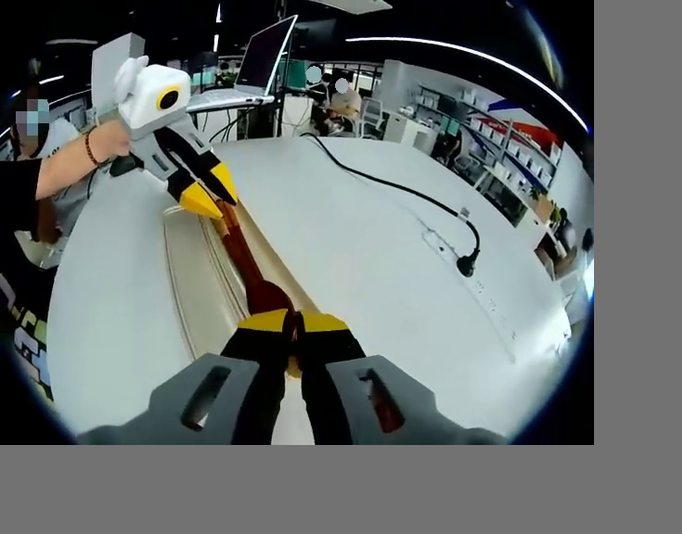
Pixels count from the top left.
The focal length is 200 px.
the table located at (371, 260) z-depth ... 21.8 cm.
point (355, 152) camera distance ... 50.9 cm.
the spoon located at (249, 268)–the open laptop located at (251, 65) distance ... 62.4 cm.
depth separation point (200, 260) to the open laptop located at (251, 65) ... 27.4 cm.
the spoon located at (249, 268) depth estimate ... 18.2 cm.
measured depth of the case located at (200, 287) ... 16.6 cm.
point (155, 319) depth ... 13.0 cm.
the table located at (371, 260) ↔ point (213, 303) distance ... 17.8 cm.
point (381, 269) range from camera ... 20.9 cm.
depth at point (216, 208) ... 18.7 cm.
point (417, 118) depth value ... 299.0 cm.
